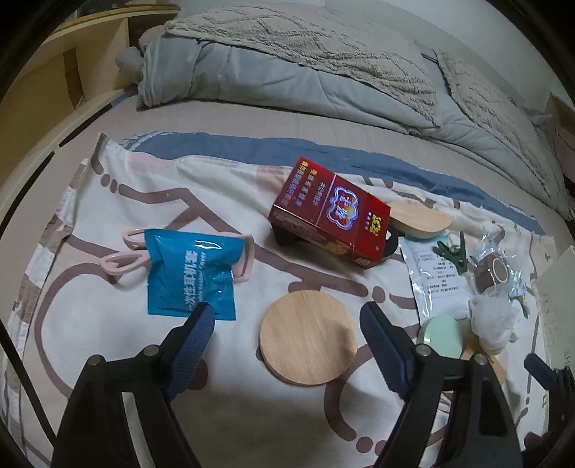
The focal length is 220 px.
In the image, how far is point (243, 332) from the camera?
0.471 feet

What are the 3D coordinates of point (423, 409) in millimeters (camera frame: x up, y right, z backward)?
(-48, 41, -42)

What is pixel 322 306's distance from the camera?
0.479ft

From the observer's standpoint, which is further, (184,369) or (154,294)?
(154,294)

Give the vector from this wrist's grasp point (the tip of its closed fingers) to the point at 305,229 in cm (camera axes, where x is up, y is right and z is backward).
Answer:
(4.7, 1.4, -2.0)

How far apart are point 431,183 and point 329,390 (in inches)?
10.71

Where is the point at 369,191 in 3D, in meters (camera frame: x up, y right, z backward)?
(0.056, 0.084, -0.207)

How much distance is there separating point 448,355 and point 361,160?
234 millimetres

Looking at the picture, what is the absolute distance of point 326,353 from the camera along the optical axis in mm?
127

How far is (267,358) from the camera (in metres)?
0.122

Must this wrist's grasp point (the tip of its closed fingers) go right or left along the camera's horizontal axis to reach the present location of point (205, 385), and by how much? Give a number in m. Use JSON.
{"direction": "left", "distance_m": 0.052}

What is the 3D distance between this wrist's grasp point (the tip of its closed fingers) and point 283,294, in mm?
31

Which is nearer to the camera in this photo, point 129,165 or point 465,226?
point 129,165

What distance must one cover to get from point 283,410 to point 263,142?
0.896ft

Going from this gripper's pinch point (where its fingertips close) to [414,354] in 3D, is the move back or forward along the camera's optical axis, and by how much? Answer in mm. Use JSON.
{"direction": "back", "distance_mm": 64}

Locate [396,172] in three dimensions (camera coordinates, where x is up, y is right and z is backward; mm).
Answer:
(94, 140, -242)

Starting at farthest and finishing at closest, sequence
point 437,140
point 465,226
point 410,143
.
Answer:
1. point 437,140
2. point 410,143
3. point 465,226

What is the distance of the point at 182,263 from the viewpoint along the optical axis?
12.3 centimetres

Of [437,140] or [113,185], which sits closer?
[113,185]

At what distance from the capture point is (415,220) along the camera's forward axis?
0.191m

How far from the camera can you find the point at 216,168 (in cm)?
19.2

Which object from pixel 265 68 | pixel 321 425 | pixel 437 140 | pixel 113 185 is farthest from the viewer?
pixel 437 140

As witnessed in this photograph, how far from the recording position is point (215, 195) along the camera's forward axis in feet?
0.617

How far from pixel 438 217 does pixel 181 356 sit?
0.246 metres

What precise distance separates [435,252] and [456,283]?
0.040 meters

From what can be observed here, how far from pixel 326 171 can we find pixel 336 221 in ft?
0.141

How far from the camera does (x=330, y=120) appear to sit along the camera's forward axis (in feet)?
1.261
